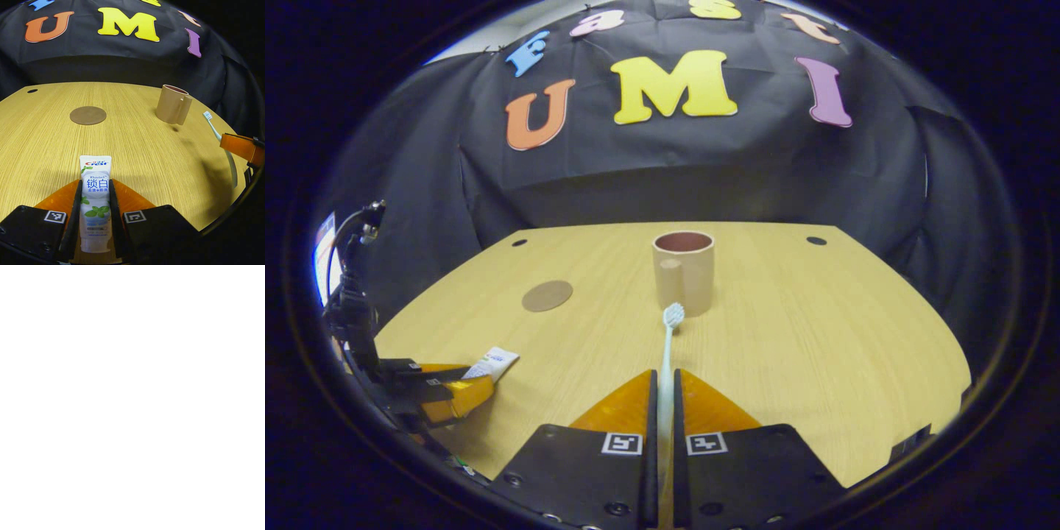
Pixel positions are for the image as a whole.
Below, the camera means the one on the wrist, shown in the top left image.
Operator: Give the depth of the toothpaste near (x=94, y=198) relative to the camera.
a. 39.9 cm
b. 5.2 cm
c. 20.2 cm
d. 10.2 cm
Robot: d
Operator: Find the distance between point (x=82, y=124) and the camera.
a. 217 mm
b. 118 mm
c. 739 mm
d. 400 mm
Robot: a
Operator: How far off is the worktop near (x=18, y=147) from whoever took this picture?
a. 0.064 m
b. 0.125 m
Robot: b
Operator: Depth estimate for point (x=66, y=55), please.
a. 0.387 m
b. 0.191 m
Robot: a
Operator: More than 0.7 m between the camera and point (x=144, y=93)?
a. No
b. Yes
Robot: a
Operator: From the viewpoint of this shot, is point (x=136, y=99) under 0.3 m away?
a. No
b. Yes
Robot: a
